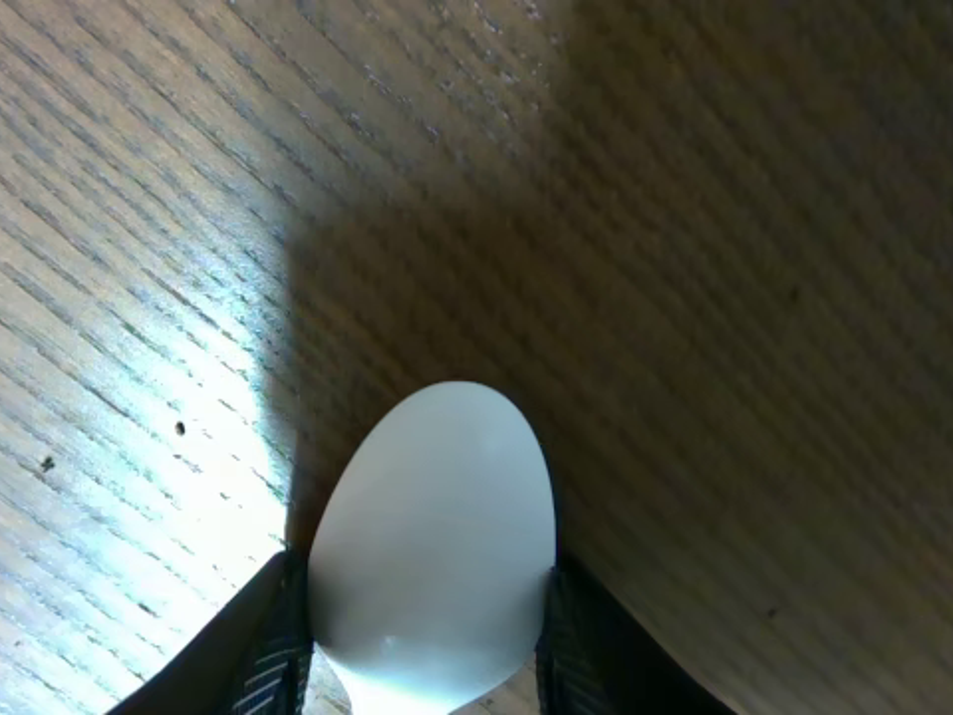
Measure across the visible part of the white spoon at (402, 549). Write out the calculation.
Actual span ≈ 3.3 cm
Edge pixels: (312, 549), (554, 549)
Apparent span = 554 - 312 = 242 px
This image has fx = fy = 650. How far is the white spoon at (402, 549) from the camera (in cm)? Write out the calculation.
Distance from the camera = focal length · actual span / apparent span = 650 · 3.3 / 242 = 8.9 cm
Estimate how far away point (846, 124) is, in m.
0.072
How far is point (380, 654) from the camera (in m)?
0.088
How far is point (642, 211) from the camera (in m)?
0.077
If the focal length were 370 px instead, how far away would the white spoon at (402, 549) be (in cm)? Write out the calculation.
Distance from the camera = focal length · actual span / apparent span = 370 · 3.3 / 242 = 5.0 cm
